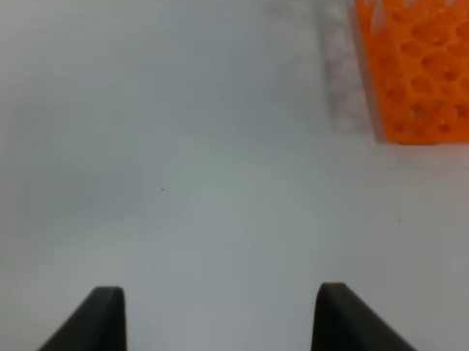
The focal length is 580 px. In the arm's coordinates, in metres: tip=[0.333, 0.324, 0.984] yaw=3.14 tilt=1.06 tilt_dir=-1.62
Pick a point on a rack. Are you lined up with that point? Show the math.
Rack: pixel (443, 55)
Where the gripper would land, going straight down: below the image
Error right in the image ≈ 0.194 m
Error up in the image ≈ 0.296 m
Image right, in the arm's axes = (cos(yaw), sin(yaw)) = (cos(3.14), sin(3.14)) = (-1.000, 0.002)
Image up, in the arm's axes = (-sin(yaw), cos(yaw)) = (-0.002, -1.000)
Move = error right × image right + error up × image up = 0.194 × (-1.000, 0.002) + 0.296 × (-0.002, -1.000) = (-0.195, -0.296) m
Target = tip + move = (0.333, 0.324) + (-0.195, -0.296) = (0.138, 0.028) m
Length of the move = √((-0.195)² + (-0.296)²) = 0.354 m
Lined up (within 0.02 m)? 0.354 ≥ 0.02, so no
